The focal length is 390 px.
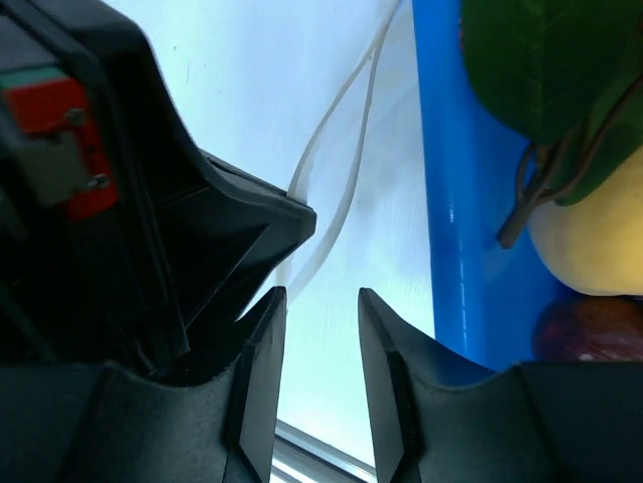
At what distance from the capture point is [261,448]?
0.096 m

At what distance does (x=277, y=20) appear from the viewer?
31.0cm

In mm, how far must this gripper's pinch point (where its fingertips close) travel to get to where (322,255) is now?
166

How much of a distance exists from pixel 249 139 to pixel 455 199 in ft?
0.811

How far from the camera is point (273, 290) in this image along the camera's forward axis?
0.142 meters

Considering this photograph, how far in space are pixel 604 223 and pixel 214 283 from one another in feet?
0.475

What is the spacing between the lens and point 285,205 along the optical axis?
0.140m

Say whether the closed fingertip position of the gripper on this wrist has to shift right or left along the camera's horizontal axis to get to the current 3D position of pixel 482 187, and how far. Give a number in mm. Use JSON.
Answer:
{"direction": "right", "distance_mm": 57}

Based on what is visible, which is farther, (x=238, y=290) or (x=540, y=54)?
(x=238, y=290)

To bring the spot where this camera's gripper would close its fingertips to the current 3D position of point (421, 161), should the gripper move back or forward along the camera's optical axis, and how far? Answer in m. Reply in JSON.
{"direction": "forward", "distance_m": 0.116}

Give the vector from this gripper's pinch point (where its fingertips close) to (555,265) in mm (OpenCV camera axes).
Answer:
(104, -11, 24)

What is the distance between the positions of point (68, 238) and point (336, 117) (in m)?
0.259

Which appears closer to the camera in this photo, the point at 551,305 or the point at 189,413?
the point at 189,413

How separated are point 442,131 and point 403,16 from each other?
0.549 ft

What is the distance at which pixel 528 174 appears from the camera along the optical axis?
14.5 cm

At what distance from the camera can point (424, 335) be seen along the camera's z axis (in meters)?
0.096

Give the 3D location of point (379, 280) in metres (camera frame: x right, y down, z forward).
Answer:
(0.040, 0.026, 0.295)

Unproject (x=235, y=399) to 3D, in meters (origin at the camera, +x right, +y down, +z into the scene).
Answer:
(-0.016, 0.027, 0.069)

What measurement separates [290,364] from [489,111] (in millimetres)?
290

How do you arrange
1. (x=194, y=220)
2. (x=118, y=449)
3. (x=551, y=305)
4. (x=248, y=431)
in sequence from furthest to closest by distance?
(x=551, y=305), (x=194, y=220), (x=248, y=431), (x=118, y=449)

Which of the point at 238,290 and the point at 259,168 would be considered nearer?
the point at 238,290

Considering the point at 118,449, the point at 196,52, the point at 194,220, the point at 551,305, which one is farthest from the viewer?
the point at 196,52

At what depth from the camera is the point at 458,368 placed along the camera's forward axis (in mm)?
74

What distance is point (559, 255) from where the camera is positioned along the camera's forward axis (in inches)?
6.59

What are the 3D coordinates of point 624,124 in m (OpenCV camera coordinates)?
(0.104, -0.042, 0.135)

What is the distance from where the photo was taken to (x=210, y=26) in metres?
0.349
